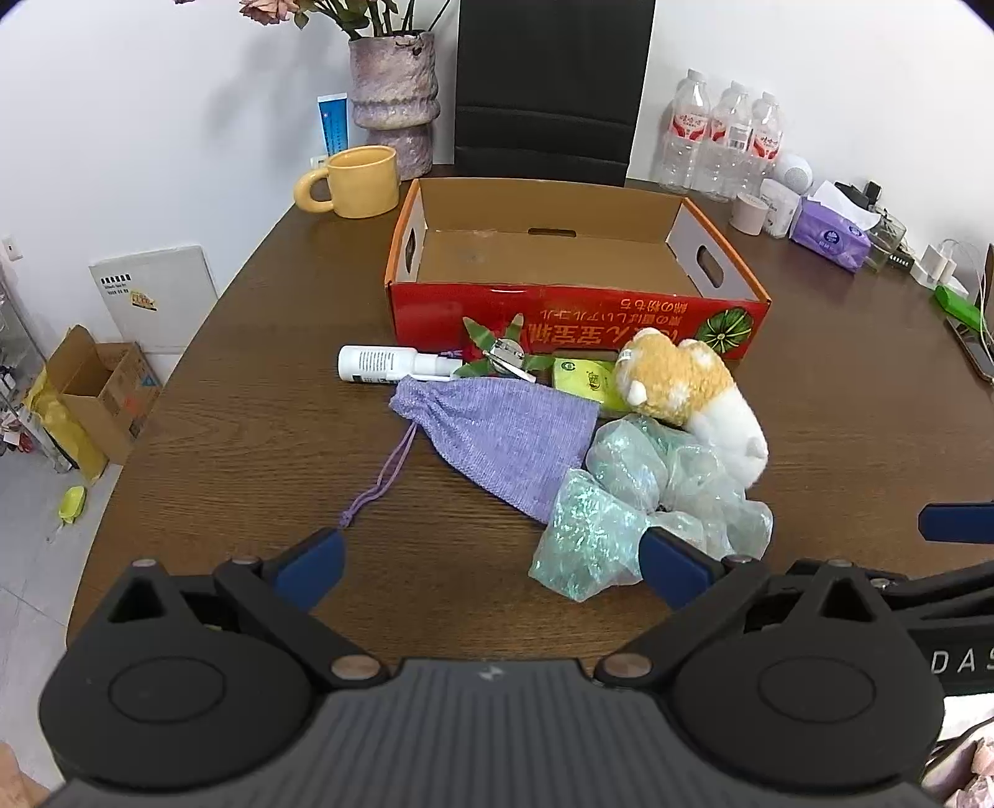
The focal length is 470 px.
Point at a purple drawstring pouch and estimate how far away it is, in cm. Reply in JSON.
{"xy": [515, 436], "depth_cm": 31.9}
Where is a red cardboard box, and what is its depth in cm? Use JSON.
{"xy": [595, 265], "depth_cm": 49.8}
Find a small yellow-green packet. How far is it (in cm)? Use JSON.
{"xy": [581, 377], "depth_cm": 35.0}
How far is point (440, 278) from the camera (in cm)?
46.3
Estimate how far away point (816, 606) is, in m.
0.066
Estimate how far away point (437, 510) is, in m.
0.298
